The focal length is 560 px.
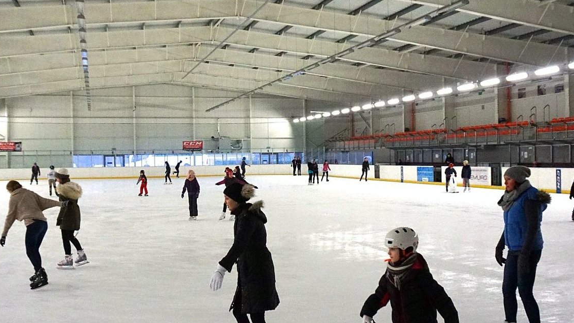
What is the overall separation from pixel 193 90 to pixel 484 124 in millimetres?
23232

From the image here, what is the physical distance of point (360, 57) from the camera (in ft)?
102

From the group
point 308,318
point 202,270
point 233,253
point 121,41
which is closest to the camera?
point 233,253

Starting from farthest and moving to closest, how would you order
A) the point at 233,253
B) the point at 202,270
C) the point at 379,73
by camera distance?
the point at 379,73 → the point at 202,270 → the point at 233,253

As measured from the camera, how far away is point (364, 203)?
18711 millimetres

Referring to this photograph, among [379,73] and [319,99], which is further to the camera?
[319,99]

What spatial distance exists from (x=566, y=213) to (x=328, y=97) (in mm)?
34088

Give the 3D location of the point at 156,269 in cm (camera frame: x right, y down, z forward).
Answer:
(-183, 151, 775)

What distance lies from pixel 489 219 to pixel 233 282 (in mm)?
8896

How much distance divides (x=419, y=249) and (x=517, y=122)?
23.9 meters

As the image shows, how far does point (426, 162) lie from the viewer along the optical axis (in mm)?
37596

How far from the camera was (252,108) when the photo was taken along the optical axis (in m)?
49.1

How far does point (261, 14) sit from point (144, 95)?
80.2 feet

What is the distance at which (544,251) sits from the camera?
9.05m

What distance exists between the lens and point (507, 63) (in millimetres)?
31694

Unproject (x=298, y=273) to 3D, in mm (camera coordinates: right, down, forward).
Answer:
(148, 1486, 7447)

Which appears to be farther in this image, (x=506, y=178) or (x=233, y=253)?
(x=506, y=178)

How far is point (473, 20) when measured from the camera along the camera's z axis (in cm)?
2487

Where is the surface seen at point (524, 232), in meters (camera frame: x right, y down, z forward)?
(1.81, 0.54, 4.37)

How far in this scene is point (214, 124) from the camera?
48.2 metres

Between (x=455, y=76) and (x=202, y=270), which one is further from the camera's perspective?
(x=455, y=76)

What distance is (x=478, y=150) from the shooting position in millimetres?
33266

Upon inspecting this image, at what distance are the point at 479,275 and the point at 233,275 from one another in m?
3.19
